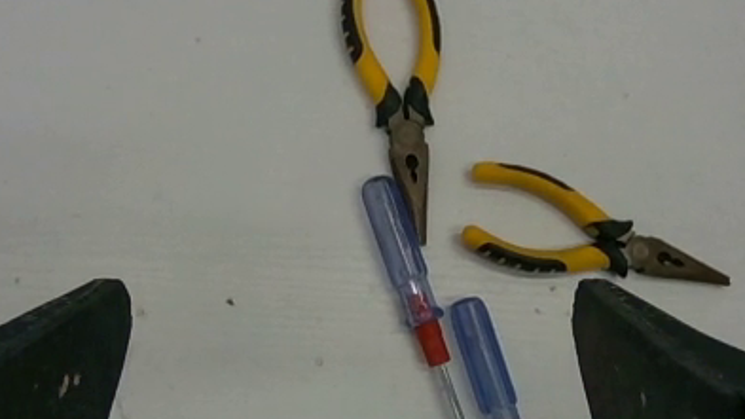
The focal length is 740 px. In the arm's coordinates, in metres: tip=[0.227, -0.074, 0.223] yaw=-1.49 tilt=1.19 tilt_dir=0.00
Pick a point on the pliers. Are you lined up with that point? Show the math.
Pliers: pixel (615, 251)
Where the gripper would land if lowered vertically: (288, 382)
Error right in the image ≈ 0.175 m
Error up in the image ≈ 0.070 m
Image right, in the arm's axes = (cos(yaw), sin(yaw)) = (cos(-1.49), sin(-1.49)) = (0.081, -0.997)
Image up, in the arm's axes = (-sin(yaw), cos(yaw)) = (0.997, 0.081)
Move = error right × image right + error up × image up = 0.175 × (0.081, -0.997) + 0.070 × (0.997, 0.081) = (0.084, -0.169) m
Target = tip + move = (0.227, -0.074) + (0.084, -0.169) = (0.311, -0.243) m
Distance to move = √(0.084² + (-0.169)²) = 0.189 m
Lined up (within 0.02 m)? 0.189 ≥ 0.02, so no
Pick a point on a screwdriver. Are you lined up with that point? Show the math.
Screwdriver: pixel (393, 226)
Where the gripper would land if lowered vertically: (288, 382)
Error right in the image ≈ 0.050 m
Error up in the image ≈ 0.077 m
Image right, in the arm's axes = (cos(yaw), sin(yaw)) = (cos(-1.49), sin(-1.49)) = (0.081, -0.997)
Image up, in the arm's axes = (-sin(yaw), cos(yaw)) = (0.997, 0.081)
Move = error right × image right + error up × image up = 0.050 × (0.081, -0.997) + 0.077 × (0.997, 0.081) = (0.081, -0.044) m
Target = tip + move = (0.227, -0.074) + (0.081, -0.044) = (0.308, -0.118) m
Distance to move = √(0.081² + (-0.044)²) = 0.092 m
Lined up (within 0.02 m)? 0.092 ≥ 0.02, so no
